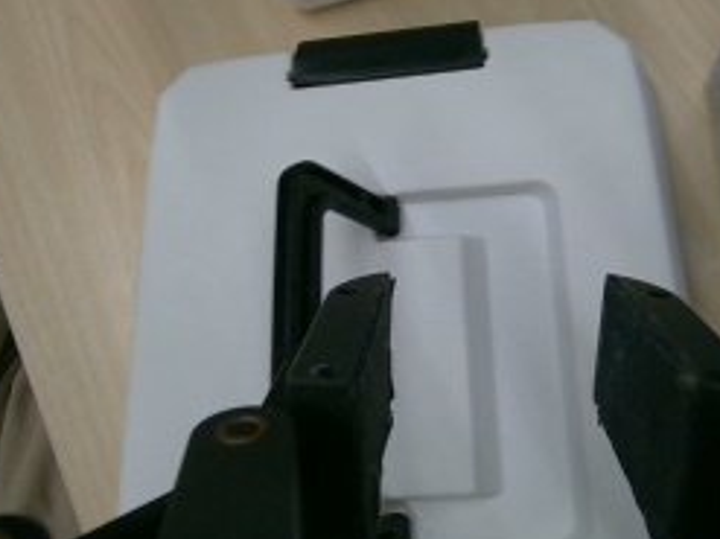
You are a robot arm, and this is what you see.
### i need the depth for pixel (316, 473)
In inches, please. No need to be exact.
3 inches.

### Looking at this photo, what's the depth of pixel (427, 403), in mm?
Close to 188 millimetres.

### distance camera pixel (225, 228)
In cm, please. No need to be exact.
That's 22 centimetres.

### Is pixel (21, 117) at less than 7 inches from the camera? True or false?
false

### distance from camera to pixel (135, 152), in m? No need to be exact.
It's 0.27 metres away.

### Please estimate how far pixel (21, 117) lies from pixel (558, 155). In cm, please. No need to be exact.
It comes to 23 centimetres.

